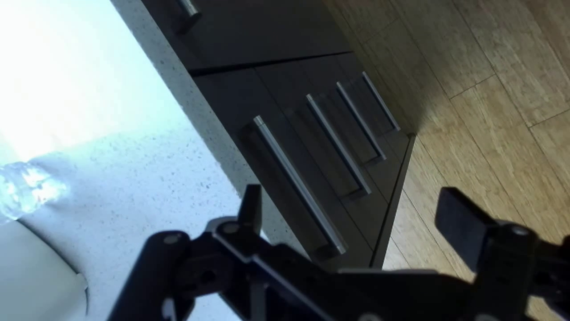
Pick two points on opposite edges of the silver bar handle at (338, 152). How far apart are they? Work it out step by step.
Physical size ≈ 16.9 cm
Edges: (308, 94), (362, 196)
Size in the image = sqrt((362 - 308)^2 + (196 - 94)^2) = 115 px
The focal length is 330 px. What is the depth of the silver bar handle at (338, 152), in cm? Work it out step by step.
Distance = focal length * physical size / size in the image = 330 * 16.9 / 115 = 48.5 cm
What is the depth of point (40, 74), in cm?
33.8
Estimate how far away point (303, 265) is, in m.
0.089
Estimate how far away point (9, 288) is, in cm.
38.4
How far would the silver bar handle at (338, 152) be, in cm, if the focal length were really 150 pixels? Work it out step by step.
Distance = focal length * physical size / size in the image = 150 * 16.9 / 115 = 22.0 cm
